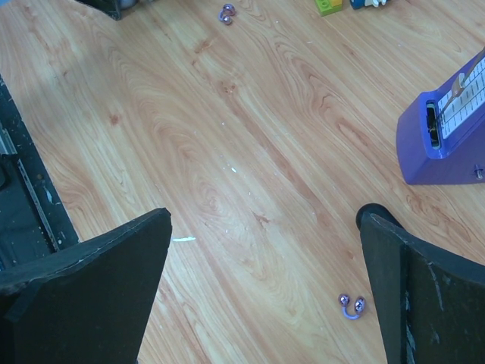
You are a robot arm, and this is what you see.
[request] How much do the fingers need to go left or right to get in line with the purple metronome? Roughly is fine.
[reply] right: 0.17 m
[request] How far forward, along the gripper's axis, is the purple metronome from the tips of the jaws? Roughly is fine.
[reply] 0.14 m
